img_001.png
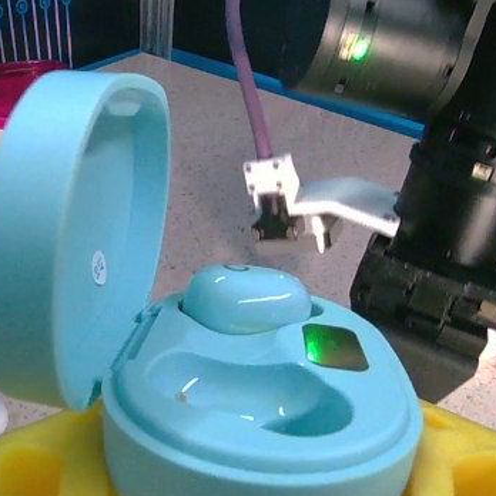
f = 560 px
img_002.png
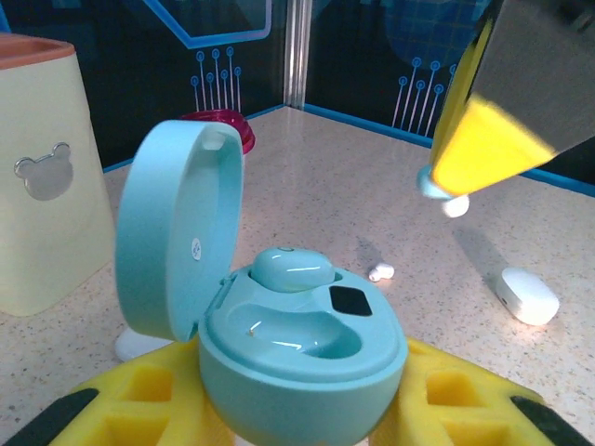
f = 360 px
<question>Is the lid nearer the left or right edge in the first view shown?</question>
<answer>left</answer>
